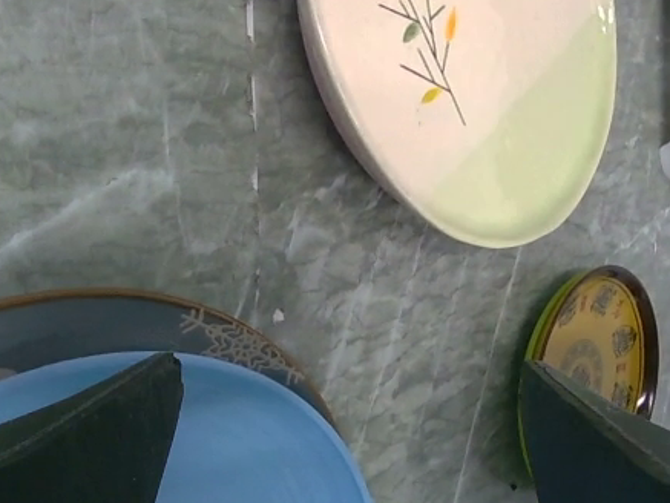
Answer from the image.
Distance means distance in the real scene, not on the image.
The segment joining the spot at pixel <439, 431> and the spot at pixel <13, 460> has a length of 25.4 centimeters.
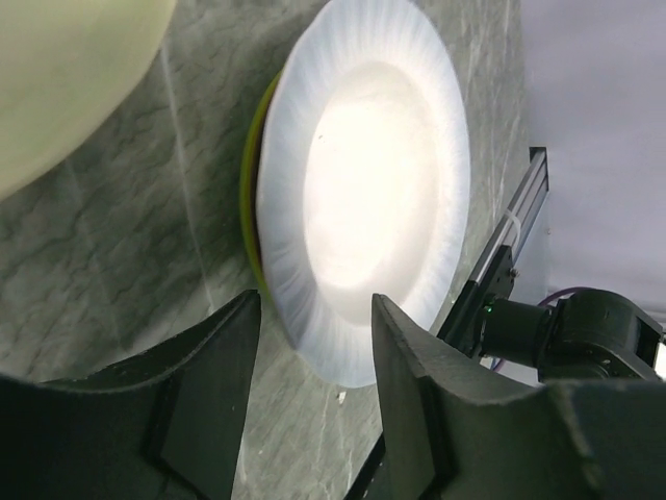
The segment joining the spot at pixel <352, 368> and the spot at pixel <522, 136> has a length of 43.2 centimeters.
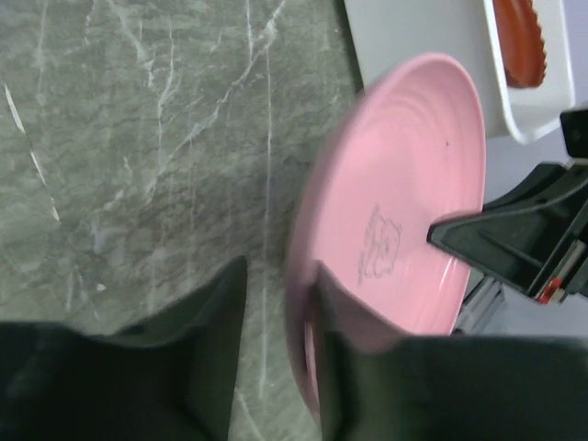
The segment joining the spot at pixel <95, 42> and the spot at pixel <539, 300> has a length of 35.9 centimeters.
